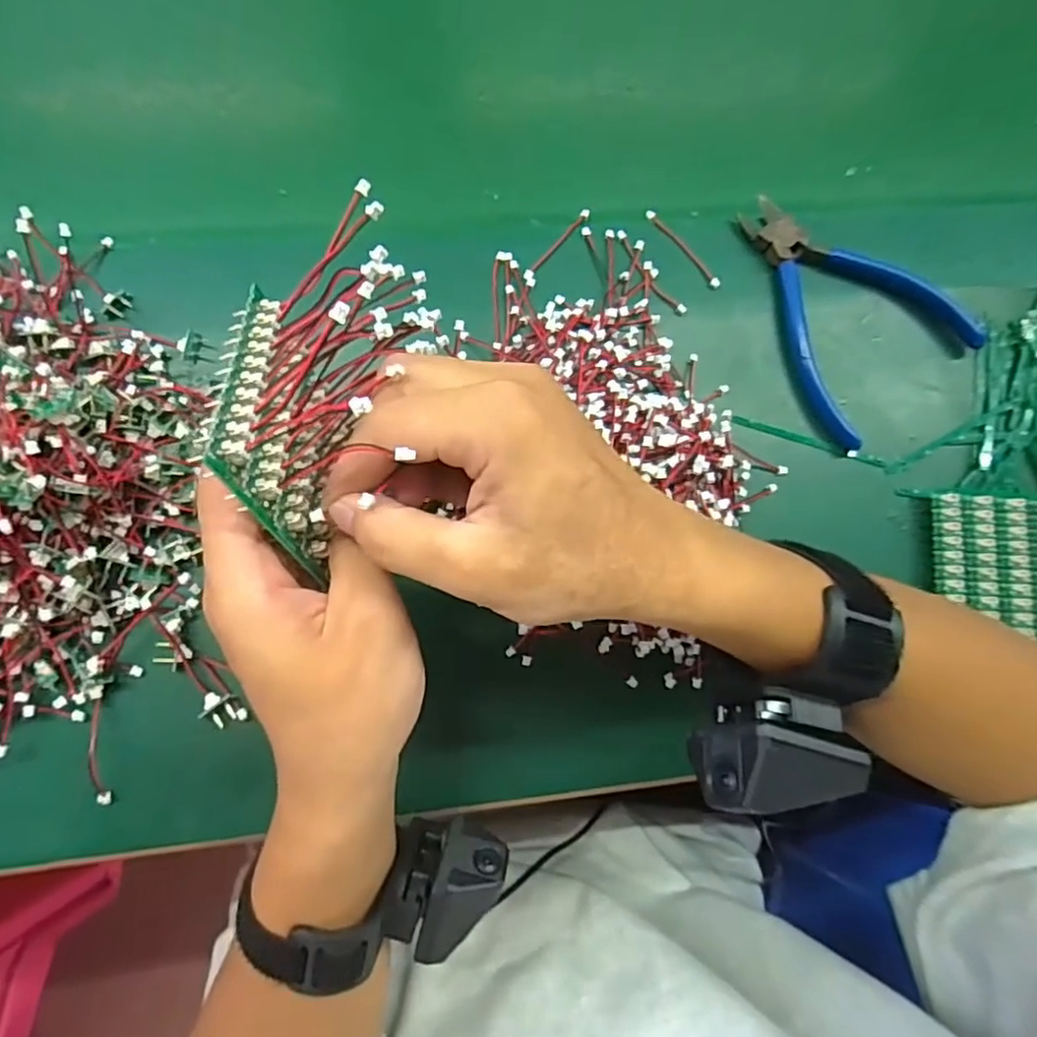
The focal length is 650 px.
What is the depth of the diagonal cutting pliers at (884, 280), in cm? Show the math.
Edge pixels: (737, 219), (986, 341)
Physical size across the view ≈ 15.2 cm
Apparent size = √((986 − 737)² + (341 − 219)²) = 277 px
Distance from the camera = focal length × physical size ÷ apparent size = 650 × 15.2 ÷ 277 = 35.7 cm
